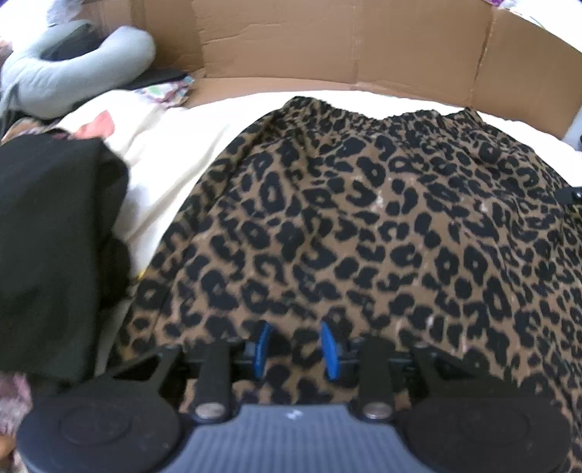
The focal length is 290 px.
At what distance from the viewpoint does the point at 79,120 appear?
278 mm

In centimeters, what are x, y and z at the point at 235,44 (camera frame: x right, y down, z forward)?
(-11.4, -39.4, 47.9)

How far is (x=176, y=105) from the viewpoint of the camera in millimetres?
416

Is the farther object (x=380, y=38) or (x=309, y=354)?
(x=380, y=38)

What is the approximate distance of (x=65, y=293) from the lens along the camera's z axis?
0.142 m

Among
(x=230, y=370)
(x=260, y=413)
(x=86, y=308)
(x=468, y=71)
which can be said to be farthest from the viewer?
(x=468, y=71)

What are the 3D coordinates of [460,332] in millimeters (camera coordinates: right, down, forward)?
(115, 63, 161)

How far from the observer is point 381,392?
0.064m

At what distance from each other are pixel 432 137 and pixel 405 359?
0.895 ft

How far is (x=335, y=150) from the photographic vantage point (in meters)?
0.272

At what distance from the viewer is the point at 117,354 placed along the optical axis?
0.542ft

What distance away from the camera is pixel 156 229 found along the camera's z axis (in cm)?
25.0

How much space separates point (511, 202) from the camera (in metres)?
0.215

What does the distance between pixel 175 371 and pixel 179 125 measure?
345mm

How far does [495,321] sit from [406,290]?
0.243 ft

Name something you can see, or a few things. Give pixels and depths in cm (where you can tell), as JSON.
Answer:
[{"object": "black garment", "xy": [48, 239]}, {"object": "white bedsheet", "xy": [174, 174], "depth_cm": 27.9}, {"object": "grey neck pillow", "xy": [67, 78]}, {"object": "leopard-print skirt", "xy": [374, 220], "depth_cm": 23.7}]

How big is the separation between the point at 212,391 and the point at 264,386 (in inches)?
4.14
